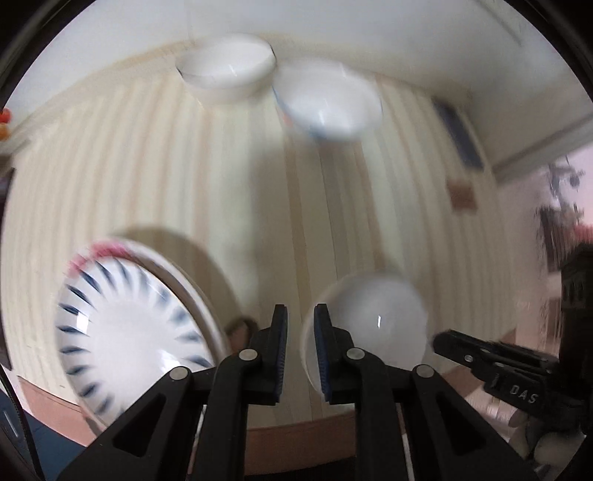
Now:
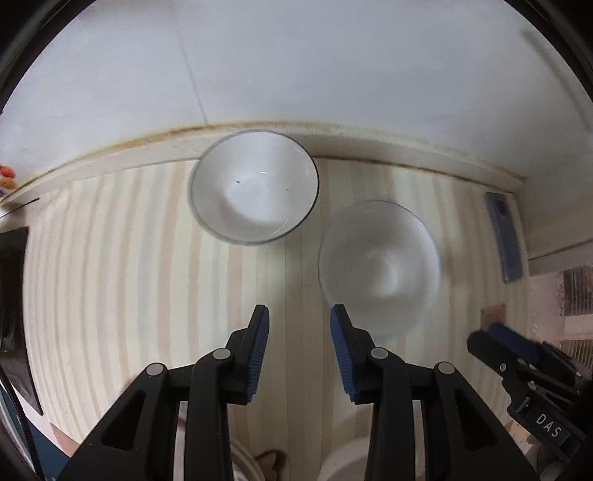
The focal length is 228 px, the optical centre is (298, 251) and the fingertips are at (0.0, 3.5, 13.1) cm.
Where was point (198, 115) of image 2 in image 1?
[184, 32]
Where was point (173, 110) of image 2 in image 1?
[165, 31]
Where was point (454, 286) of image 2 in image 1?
[416, 166]
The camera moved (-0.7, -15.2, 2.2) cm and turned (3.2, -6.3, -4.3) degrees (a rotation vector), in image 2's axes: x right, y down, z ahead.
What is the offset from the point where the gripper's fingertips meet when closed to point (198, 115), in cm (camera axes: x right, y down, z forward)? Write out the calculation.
In image 1: (184, 32)
Lens distortion: too large to triangulate
Estimated depth ~ 22.2 cm
Right of the camera ~ -12.3 cm
Down from the camera ~ -16.7 cm
Offset = (right, down, depth) - fingertips = (-12.3, -16.7, 22.2) - (0.0, 3.5, 13.1) = (-12.3, -20.2, 9.1) cm
Between the fingers? no
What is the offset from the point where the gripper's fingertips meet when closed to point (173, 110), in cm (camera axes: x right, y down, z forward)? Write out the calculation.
In image 1: (165, 31)
Lens distortion: too large to triangulate
Estimated depth ~ 20.6 cm
Right of the camera ~ -15.2 cm
Down from the camera ~ -17.1 cm
Offset = (right, down, depth) - fingertips = (-15.2, -17.1, 20.6) - (0.0, 3.5, 13.1) = (-15.2, -20.6, 7.5) cm
Between the fingers? no
